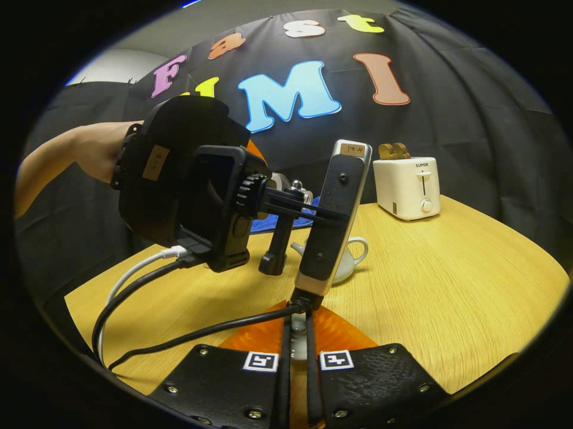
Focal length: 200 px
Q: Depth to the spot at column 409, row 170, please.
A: 346mm
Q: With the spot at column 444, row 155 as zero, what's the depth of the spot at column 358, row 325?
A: -331mm
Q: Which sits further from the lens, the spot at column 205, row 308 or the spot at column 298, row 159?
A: The spot at column 298, row 159
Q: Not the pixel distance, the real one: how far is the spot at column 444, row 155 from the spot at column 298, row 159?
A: 551mm
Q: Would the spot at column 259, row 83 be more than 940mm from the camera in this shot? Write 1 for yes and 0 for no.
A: 0
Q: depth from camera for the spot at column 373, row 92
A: 485mm
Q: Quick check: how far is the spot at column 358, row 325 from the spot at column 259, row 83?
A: 812mm
